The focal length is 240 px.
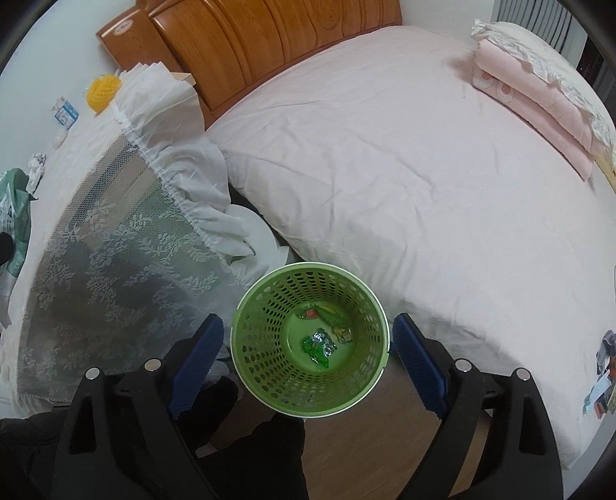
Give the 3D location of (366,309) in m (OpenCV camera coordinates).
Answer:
(0.108, 0.101, 0.415)

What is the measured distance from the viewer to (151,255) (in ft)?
0.969

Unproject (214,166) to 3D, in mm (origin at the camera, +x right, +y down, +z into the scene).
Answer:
(-118, -112, 274)

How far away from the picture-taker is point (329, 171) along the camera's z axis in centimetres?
49.1

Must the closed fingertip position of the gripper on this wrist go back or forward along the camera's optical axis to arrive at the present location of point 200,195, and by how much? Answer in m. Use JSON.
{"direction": "forward", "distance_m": 0.155}

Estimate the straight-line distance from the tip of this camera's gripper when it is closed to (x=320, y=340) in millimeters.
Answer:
500

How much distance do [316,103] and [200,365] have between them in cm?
68.4

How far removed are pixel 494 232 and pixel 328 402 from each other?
1.565 feet

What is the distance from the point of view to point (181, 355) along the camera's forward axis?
0.251 feet

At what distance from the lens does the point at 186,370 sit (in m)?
0.073

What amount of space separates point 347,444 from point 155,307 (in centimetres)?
87.2

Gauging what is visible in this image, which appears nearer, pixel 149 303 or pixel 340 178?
pixel 149 303

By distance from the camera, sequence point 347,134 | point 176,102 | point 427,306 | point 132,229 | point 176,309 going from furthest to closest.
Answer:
point 347,134
point 176,309
point 427,306
point 132,229
point 176,102

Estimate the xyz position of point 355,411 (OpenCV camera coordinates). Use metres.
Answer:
(0.190, 0.615, 0.765)

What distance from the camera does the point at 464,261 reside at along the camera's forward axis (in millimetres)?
385

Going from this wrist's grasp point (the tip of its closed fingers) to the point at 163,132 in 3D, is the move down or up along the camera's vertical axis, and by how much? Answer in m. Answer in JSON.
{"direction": "up", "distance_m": 0.176}

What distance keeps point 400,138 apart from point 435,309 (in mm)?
405

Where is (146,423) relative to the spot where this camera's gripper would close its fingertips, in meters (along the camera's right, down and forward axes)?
(-0.047, 0.012, -0.086)

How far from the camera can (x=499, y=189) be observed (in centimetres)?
42.6

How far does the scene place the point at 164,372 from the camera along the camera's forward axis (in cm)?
6.6

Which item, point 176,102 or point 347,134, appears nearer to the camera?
point 176,102

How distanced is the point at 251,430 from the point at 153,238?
35.86 inches

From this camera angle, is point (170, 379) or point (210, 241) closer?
point (170, 379)

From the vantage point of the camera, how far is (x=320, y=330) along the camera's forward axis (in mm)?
604

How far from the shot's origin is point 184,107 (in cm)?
20.5

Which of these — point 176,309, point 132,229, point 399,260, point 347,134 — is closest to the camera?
point 132,229

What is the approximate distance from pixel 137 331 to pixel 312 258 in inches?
15.86
